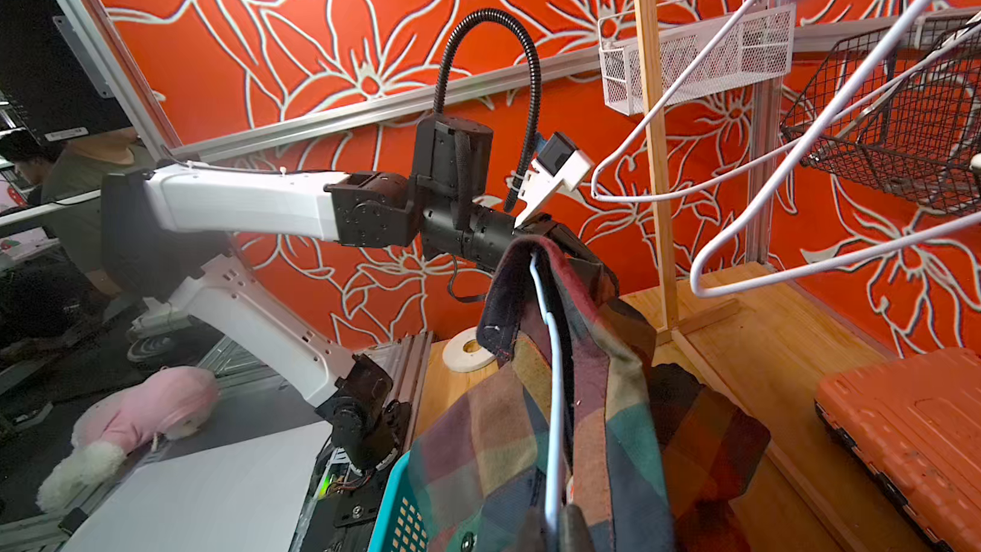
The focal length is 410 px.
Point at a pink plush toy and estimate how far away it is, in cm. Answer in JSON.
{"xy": [168, 404], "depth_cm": 70.2}
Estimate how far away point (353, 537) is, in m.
0.51
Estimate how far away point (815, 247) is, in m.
0.73
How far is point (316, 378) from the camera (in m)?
0.50
